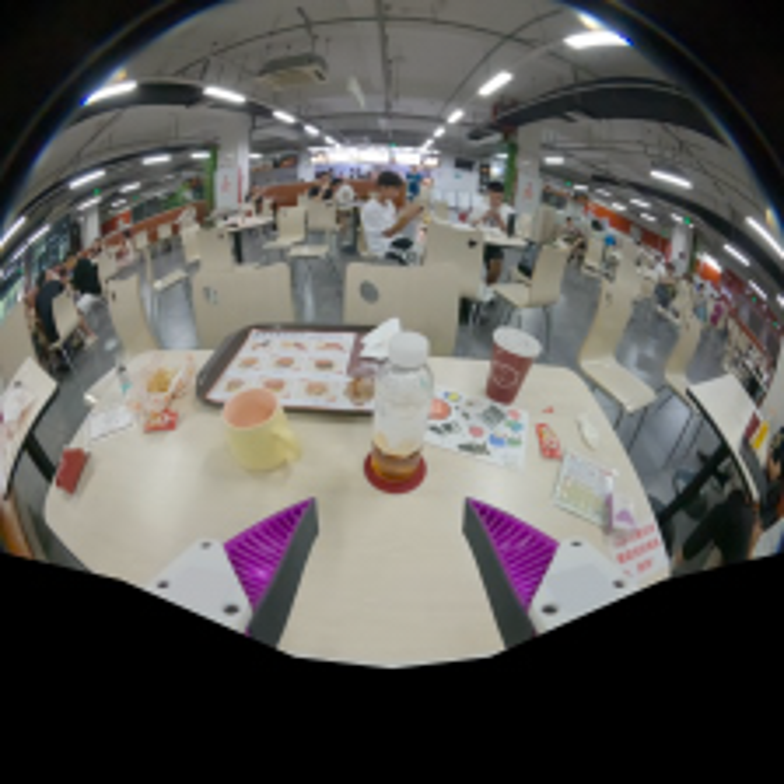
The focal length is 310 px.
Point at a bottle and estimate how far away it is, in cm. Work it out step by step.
Pixel: (404, 386)
Edge pixels: (374, 406), (427, 409)
Size in pixels = sqrt((427 - 374)^2 + (409 - 406)^2) = 53 px
Actual size ≈ 5.8 cm
Depth = focal length * actual size / size in pixels = 310 * 5.8 / 53 = 33.9 cm
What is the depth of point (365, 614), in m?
0.269
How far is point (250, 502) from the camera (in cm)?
36.8
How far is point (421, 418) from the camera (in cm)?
34.2
